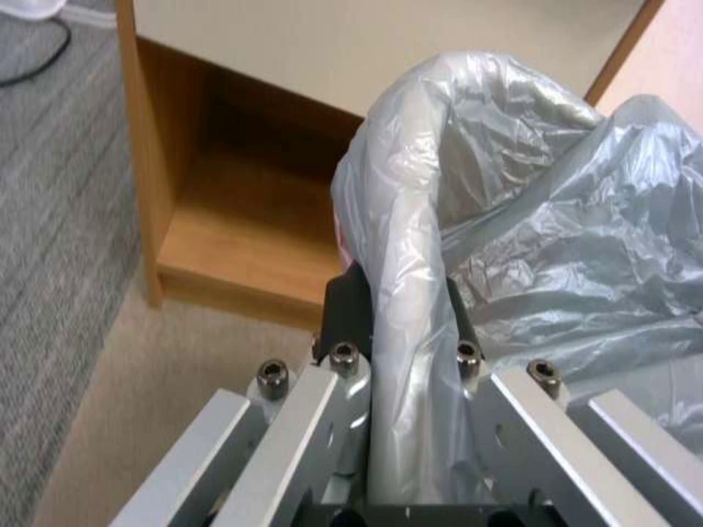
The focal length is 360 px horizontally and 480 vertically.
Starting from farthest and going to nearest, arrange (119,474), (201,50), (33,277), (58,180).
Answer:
(58,180) → (33,277) → (119,474) → (201,50)

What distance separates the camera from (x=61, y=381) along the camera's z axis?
38.7cm

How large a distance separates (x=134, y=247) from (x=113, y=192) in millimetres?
89

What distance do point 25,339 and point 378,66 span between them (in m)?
0.440

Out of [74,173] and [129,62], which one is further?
[74,173]

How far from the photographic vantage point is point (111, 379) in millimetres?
402

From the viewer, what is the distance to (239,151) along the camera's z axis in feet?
1.818

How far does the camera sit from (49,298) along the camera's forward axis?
427 mm

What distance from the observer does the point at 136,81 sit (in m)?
0.292

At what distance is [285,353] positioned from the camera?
48.5 cm

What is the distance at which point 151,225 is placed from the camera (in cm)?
38.6

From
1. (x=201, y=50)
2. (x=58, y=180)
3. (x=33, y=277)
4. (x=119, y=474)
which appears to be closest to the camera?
(x=201, y=50)

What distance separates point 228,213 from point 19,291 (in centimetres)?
24.6

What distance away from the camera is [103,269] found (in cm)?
46.6

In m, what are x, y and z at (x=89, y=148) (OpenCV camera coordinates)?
(-0.414, -0.136, 0.563)

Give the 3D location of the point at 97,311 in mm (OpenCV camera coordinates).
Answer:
(-310, 45, 436)

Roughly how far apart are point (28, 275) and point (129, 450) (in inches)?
8.57

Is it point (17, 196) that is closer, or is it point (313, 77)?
point (313, 77)

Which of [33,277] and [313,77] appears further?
[33,277]

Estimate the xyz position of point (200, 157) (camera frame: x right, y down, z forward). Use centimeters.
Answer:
(-21.9, -11.6, 52.0)

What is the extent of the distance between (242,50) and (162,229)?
21.7 centimetres

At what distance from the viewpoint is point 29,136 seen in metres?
0.535

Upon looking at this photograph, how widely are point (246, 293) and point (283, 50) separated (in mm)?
254
